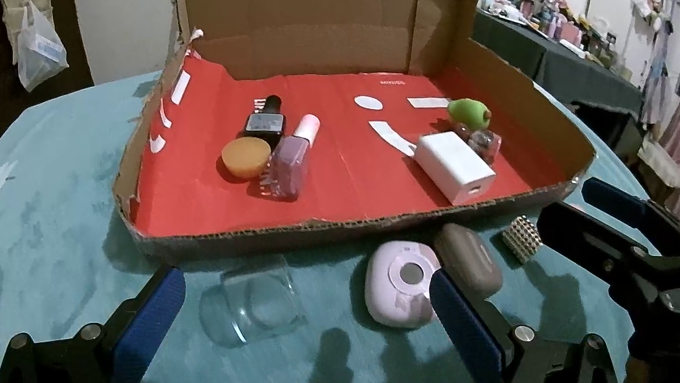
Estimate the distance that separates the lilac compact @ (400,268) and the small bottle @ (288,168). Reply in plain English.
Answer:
About 96 mm, straight-line.
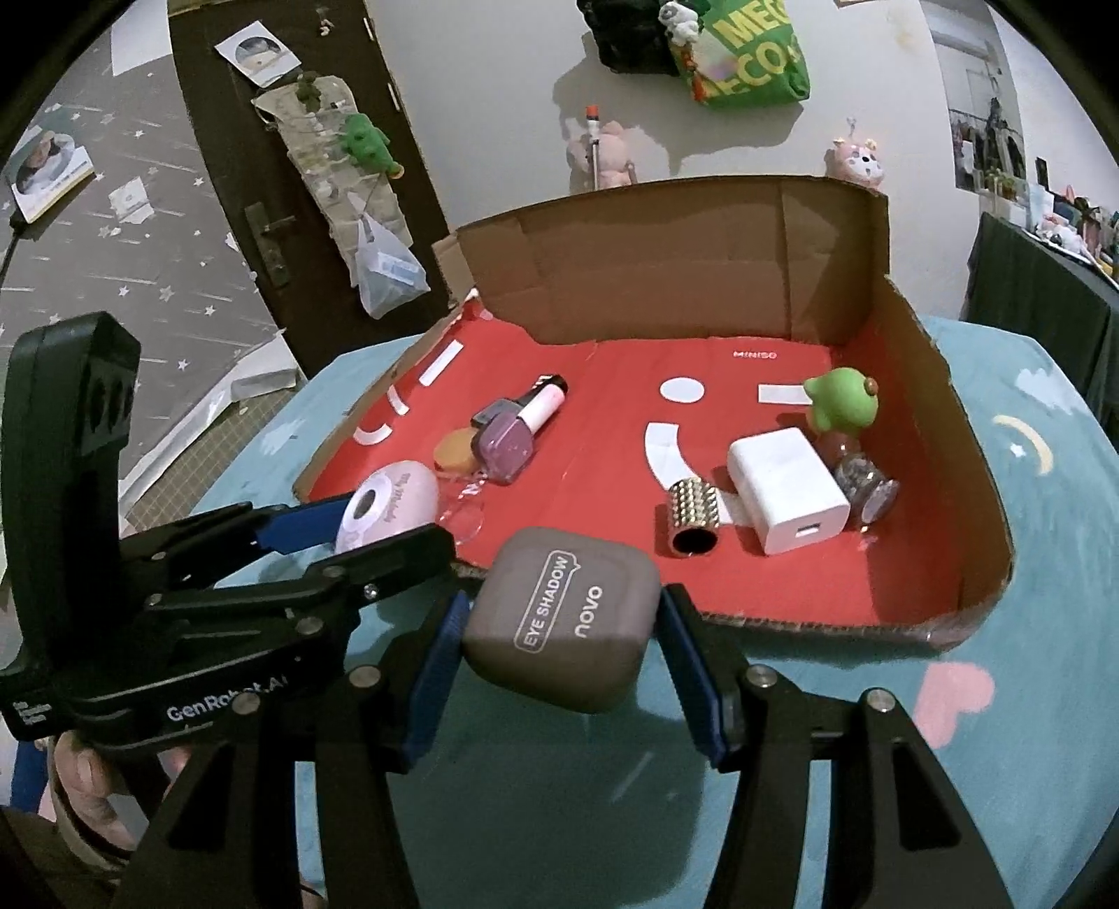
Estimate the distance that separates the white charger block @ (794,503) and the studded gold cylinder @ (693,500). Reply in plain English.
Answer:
About 48 mm, straight-line.
